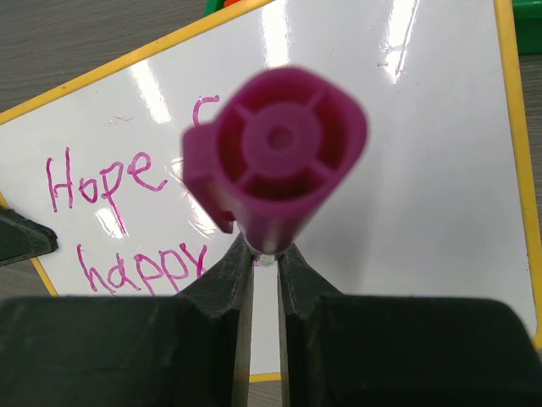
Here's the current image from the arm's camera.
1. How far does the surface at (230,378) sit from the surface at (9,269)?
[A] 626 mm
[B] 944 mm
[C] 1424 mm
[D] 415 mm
D
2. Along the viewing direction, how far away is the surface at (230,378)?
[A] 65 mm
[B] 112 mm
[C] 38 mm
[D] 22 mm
A
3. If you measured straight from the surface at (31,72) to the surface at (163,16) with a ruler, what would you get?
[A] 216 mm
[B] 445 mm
A
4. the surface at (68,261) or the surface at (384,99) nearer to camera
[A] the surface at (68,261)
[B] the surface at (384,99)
B
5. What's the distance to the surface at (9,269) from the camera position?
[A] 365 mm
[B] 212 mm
A
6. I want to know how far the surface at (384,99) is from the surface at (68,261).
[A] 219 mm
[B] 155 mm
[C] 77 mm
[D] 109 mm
A
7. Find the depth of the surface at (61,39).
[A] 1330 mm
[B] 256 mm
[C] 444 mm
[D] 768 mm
C
